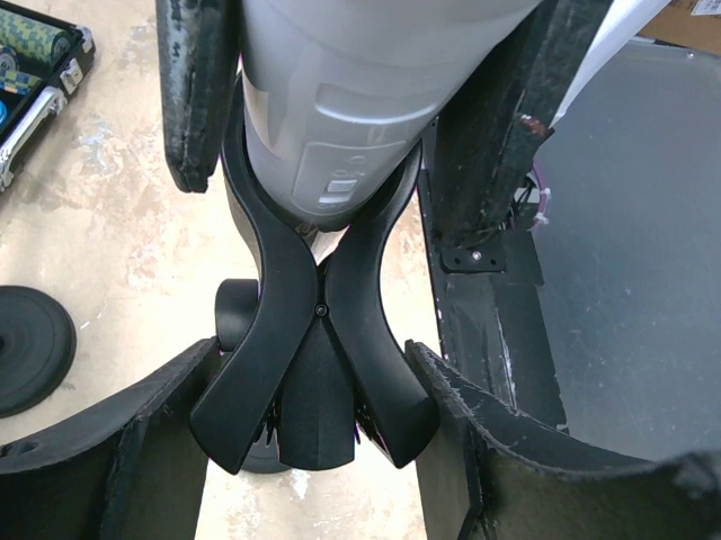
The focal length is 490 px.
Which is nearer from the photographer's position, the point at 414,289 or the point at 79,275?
the point at 79,275

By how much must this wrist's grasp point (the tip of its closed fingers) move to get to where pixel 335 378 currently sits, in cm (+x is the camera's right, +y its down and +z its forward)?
(0.9, -0.2, -4.2)

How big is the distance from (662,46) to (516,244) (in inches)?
19.15

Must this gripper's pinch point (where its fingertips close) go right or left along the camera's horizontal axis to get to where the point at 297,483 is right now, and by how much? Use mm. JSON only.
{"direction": "left", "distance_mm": 37}

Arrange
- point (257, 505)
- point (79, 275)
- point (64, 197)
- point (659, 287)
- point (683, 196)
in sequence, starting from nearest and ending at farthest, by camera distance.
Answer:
point (257, 505)
point (79, 275)
point (64, 197)
point (659, 287)
point (683, 196)

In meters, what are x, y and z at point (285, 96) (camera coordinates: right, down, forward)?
(-0.010, -0.023, 0.065)

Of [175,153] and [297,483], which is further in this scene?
[297,483]

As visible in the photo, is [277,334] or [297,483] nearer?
[277,334]

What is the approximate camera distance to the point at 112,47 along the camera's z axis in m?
0.54

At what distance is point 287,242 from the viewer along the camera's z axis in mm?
105

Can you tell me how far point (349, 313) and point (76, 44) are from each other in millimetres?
536

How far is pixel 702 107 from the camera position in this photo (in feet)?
2.35

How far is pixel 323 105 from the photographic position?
63 mm

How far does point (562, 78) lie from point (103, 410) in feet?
0.31

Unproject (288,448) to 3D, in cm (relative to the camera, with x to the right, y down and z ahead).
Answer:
(-1.6, 3.9, 10.5)

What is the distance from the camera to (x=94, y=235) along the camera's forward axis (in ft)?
1.45

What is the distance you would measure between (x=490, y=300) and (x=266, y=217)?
42.7 centimetres

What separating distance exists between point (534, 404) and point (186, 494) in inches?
16.49

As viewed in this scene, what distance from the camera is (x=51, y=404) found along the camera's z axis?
375mm

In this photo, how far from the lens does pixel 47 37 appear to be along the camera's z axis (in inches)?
18.50

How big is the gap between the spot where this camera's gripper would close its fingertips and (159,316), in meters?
0.32

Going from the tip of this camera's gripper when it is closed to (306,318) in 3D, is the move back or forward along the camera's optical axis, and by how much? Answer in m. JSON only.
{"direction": "back", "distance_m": 0.043}

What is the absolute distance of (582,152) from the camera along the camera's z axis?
62.3cm

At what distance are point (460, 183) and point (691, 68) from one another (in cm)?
88.8

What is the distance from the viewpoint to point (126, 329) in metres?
0.41

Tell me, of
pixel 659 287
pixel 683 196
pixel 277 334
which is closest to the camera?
pixel 277 334

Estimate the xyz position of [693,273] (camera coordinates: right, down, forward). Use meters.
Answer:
(0.387, 0.005, 0.576)
